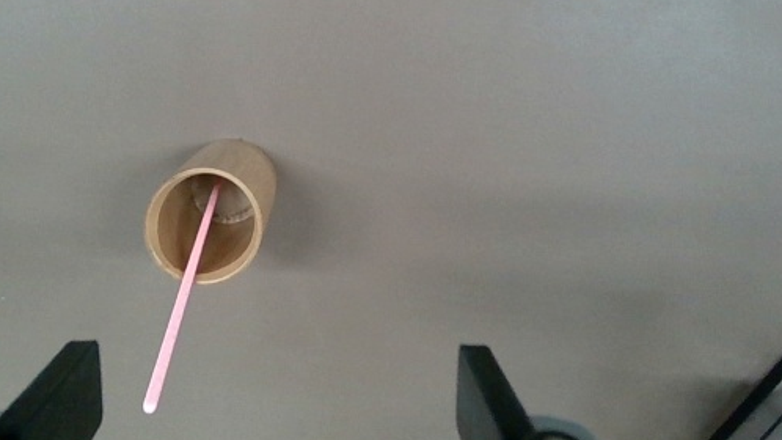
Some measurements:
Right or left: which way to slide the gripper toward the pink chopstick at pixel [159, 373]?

That's left.

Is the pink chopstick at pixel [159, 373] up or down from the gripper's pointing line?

You'd move down.

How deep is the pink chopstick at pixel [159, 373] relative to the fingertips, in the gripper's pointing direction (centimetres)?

Estimated 18.6 centimetres.

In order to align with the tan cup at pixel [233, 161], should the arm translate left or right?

I'd say left.

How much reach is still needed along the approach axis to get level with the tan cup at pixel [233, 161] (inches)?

11.5 inches or so.

